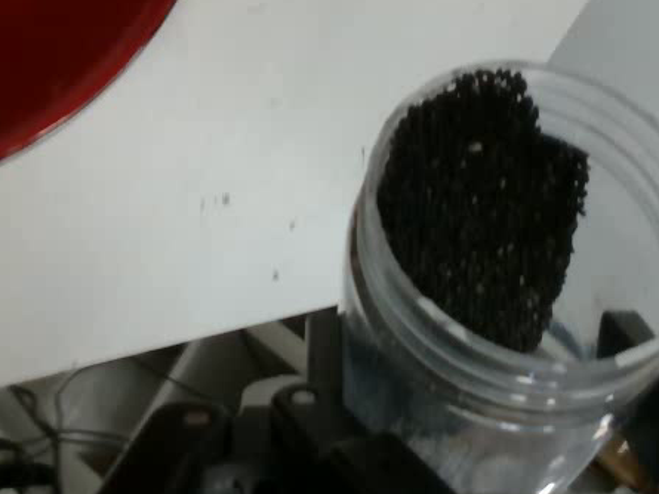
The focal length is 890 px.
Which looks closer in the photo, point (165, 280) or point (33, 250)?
point (33, 250)

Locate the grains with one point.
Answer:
(479, 207)

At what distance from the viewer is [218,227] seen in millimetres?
503

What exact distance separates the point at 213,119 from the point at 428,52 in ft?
0.673

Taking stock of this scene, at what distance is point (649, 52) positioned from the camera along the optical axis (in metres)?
0.828

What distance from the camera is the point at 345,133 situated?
56.1 centimetres

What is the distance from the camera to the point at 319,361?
6.51 inches

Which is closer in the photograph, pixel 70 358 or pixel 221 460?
pixel 221 460

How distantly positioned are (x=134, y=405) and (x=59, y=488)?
0.891 metres

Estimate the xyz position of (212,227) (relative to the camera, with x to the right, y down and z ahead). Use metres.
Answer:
(-0.065, -0.011, 0.497)

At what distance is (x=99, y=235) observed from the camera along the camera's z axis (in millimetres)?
417

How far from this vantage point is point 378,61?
535 millimetres

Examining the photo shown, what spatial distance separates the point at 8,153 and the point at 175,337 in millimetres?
309

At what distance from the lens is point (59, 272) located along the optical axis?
40.9 cm

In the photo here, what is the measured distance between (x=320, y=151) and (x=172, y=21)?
19.4 centimetres

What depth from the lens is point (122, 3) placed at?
0.258m

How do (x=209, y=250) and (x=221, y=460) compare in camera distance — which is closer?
(x=221, y=460)

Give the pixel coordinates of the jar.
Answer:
(532, 281)

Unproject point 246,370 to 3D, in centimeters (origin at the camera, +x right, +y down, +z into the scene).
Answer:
(-13.5, 20.1, 145.4)
